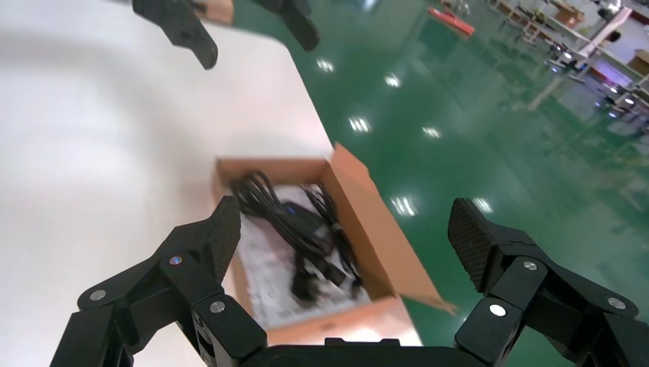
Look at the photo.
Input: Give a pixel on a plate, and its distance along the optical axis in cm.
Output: I can't spot any plate.
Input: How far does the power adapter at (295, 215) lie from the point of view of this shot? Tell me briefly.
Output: Close to 47.5 cm.
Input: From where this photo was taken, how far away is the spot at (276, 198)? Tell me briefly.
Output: 46.7 cm, roughly.
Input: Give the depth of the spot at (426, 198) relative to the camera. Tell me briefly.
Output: Approximately 178.0 cm.
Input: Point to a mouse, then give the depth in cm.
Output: I'd need a view that shows the mouse, and this one doesn't.
